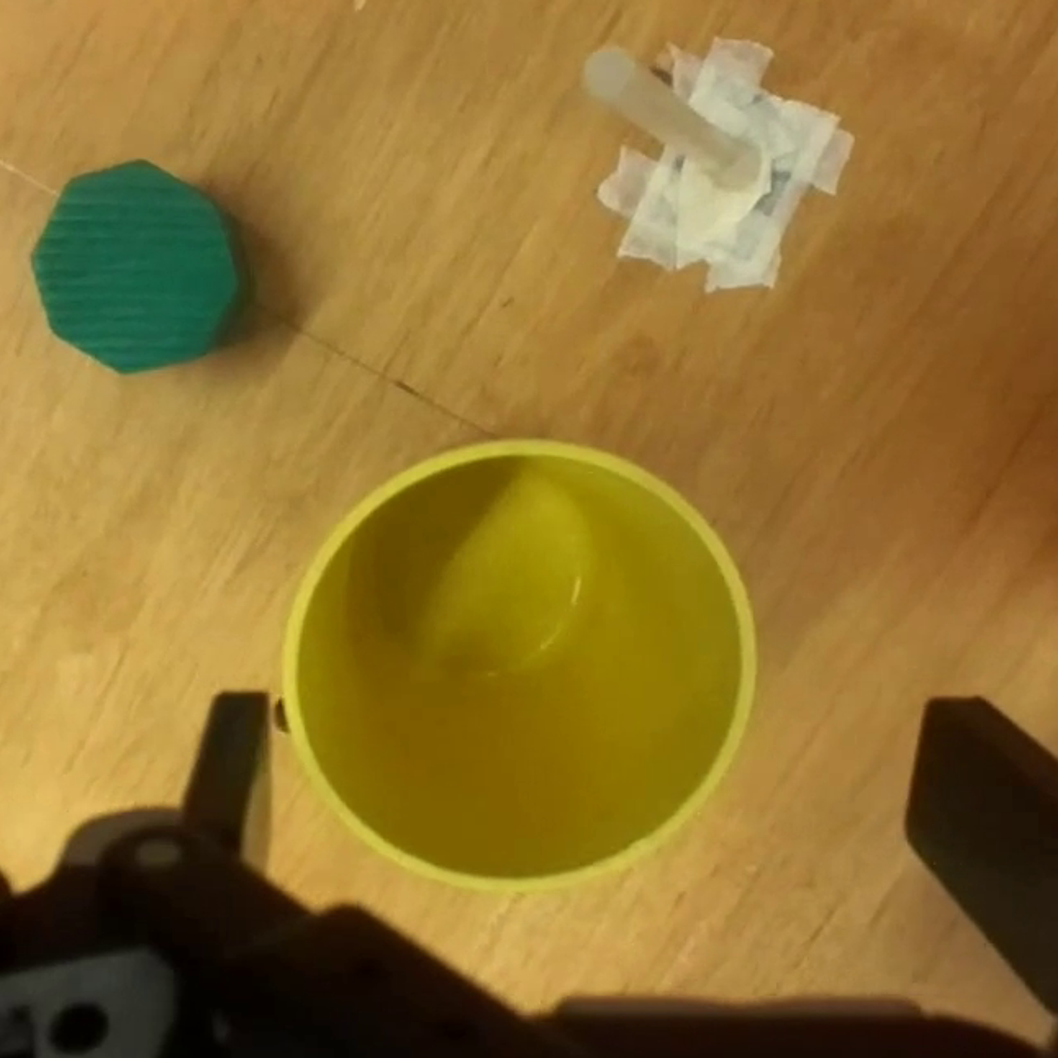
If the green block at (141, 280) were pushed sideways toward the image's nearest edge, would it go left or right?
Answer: left
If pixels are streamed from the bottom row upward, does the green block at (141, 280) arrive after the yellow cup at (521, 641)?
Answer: yes
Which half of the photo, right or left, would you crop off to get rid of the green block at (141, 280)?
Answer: left
